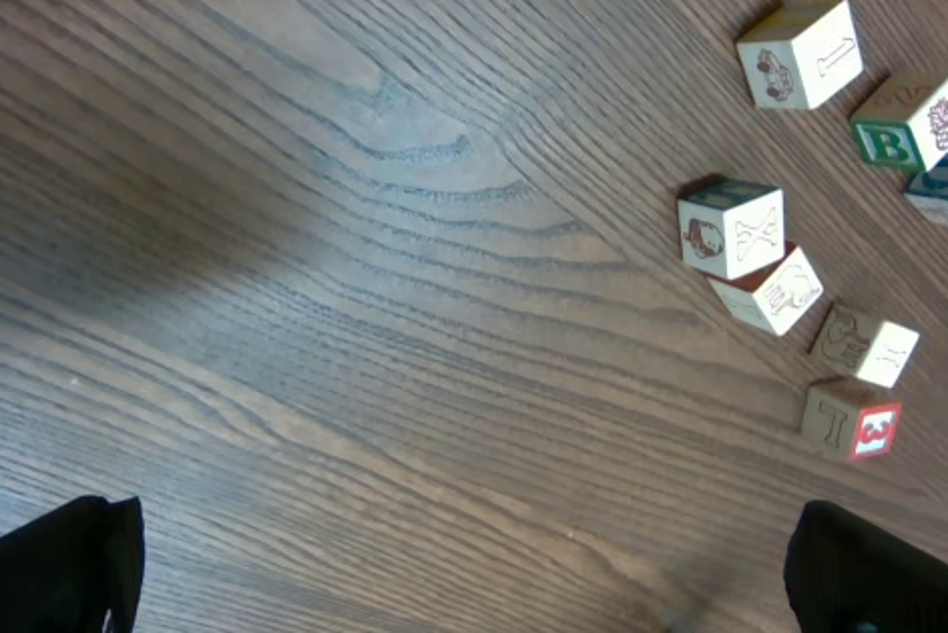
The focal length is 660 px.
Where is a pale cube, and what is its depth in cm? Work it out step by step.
Location: (912, 121)
Endpoints: (880, 86), (944, 153)
Size in pixels = sqrt((944 - 880)**2 + (153 - 86)**2) = 93 px
Real size ~ 4.0 cm
Distance from the camera = focal length * real size / size in pixels = 660 * 4.0 / 93 = 28.4 cm
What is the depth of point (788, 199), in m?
0.305
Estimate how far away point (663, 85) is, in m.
0.261
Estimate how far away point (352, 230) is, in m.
0.236
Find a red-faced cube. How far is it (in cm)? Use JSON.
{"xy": [850, 410], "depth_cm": 32.9}
